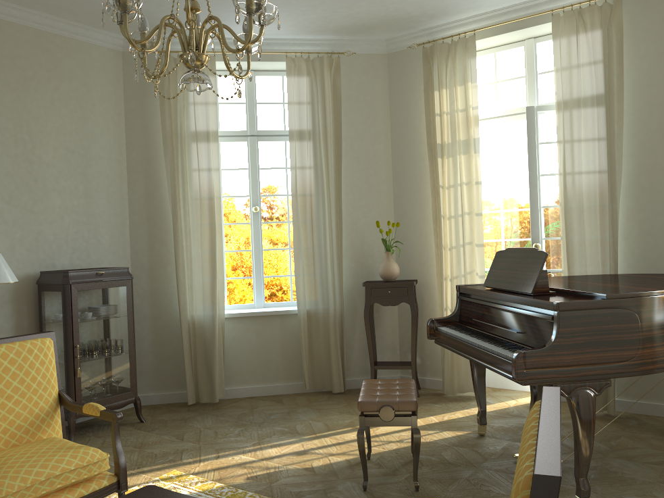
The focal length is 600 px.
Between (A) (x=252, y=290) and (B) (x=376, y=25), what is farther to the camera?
(A) (x=252, y=290)

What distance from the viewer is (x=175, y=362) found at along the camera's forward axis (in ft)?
19.6

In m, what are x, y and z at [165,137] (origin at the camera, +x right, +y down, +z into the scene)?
(-1.61, -1.08, 5.79)

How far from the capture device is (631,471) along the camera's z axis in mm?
3779

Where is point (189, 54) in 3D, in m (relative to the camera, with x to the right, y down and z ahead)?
(-0.54, -0.74, 2.28)

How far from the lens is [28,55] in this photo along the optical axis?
5141 mm

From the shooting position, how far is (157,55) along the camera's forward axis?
8.42 ft

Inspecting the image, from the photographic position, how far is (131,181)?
5.91 metres

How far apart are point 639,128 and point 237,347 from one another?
417 cm

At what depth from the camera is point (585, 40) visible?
500 cm

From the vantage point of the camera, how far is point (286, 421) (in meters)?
5.16

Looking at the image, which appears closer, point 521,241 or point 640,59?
point 640,59

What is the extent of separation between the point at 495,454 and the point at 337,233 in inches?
107

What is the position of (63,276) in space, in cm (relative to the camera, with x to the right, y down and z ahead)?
(-217, 22, 483)

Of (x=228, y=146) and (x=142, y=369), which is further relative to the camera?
(x=228, y=146)

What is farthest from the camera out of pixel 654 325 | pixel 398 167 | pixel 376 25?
pixel 398 167

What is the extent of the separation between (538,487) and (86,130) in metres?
5.43

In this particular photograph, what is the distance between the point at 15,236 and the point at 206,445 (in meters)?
2.36

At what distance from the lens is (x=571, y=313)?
3.17 meters

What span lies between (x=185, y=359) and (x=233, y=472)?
1914 mm

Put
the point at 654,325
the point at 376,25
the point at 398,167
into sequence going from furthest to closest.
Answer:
the point at 398,167
the point at 376,25
the point at 654,325

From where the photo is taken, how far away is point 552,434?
4.19 feet

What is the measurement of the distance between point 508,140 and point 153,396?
4313 mm
